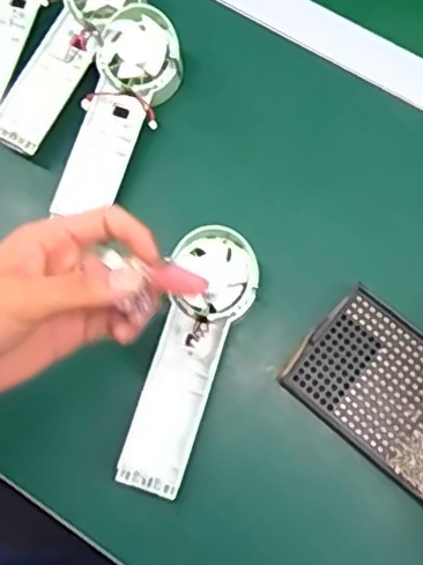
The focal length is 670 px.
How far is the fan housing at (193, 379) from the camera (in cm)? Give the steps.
Opposite edges: (226, 226), (156, 496)
Physical span ≈ 18.9 cm
Apparent span = √((226 - 156)² + (496 - 226)²) = 279 px
Distance = focal length × physical span / apparent span = 670 × 18.9 / 279 = 45.4 cm
